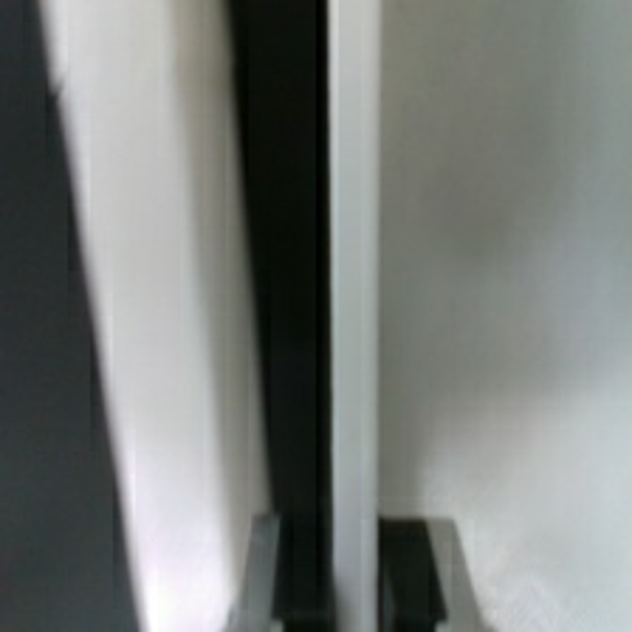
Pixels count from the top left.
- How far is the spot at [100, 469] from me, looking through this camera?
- about 12.3 centimetres
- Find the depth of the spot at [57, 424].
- about 12.3 centimetres
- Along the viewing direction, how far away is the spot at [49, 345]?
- about 11.9 centimetres
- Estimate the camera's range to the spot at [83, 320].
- about 11.6 centimetres
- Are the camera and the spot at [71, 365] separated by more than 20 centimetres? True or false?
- false
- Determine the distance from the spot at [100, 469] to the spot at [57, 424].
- about 1.4 centimetres
